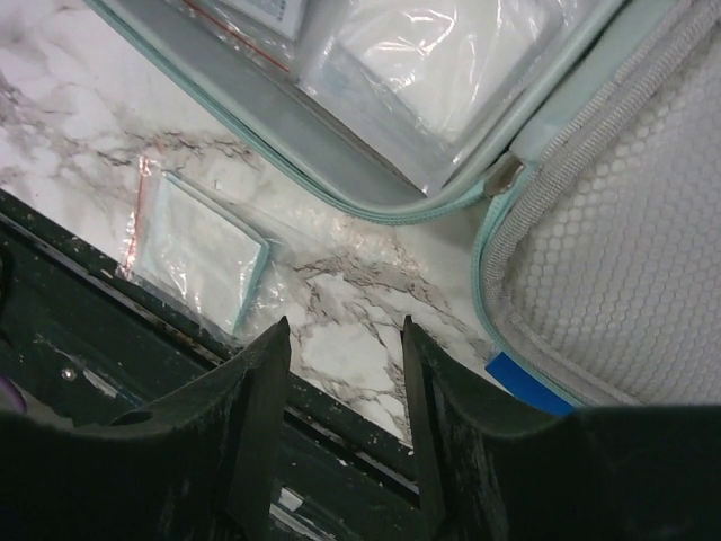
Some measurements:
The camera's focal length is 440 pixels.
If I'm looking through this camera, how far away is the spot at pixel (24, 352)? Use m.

0.370

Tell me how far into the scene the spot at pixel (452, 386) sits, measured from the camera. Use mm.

90

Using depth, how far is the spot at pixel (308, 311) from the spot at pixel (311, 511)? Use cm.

13.8

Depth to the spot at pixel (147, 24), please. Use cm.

17.8

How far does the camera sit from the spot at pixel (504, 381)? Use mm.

196

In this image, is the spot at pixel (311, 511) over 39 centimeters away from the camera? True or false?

false

